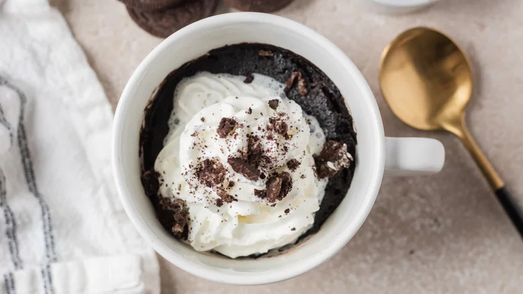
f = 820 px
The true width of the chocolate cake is 8 cm.
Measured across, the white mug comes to 10 cm.
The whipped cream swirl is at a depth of 30 cm.
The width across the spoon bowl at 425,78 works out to 4 cm.
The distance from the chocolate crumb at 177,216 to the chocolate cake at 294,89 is 7 cm.
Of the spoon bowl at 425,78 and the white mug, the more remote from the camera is the spoon bowl.
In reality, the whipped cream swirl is 6 cm wide.
